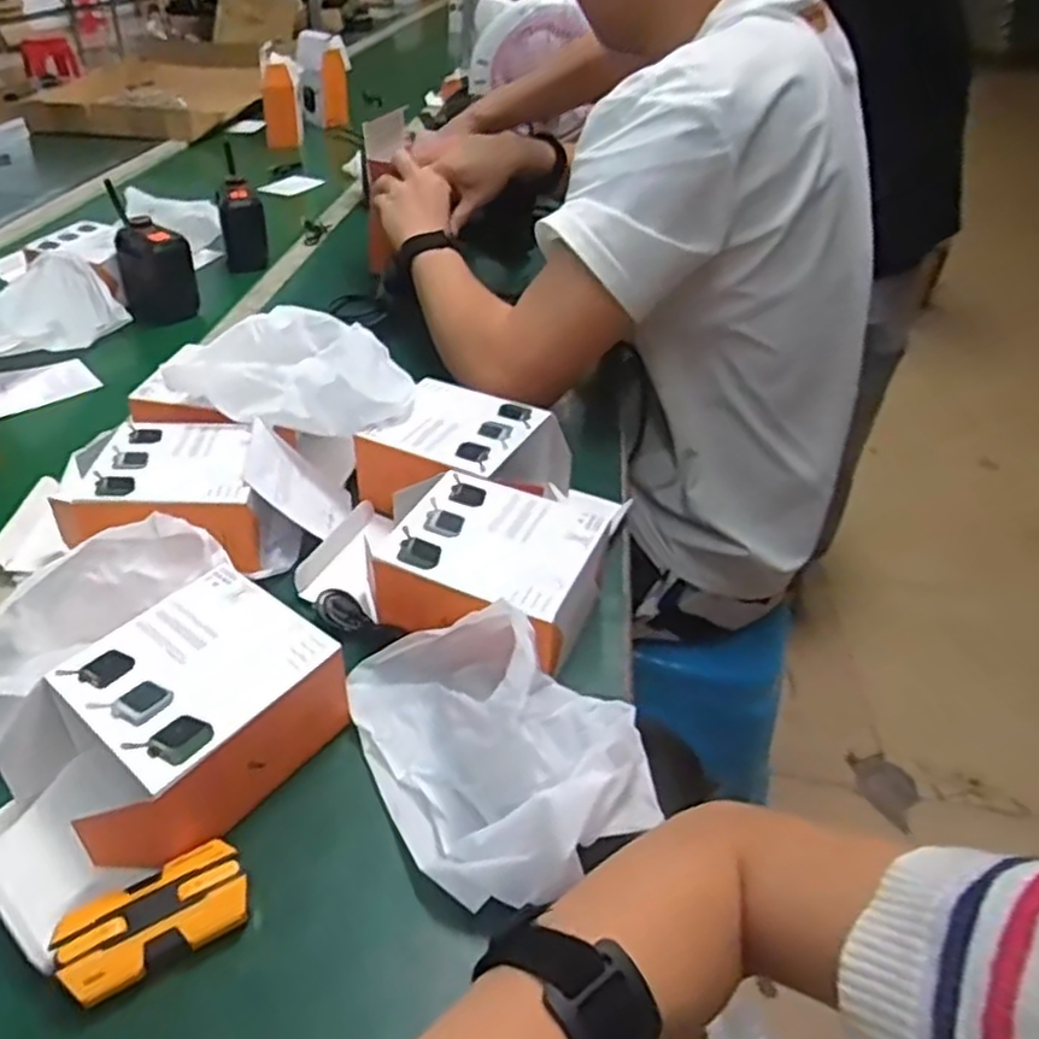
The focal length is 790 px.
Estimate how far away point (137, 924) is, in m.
0.326
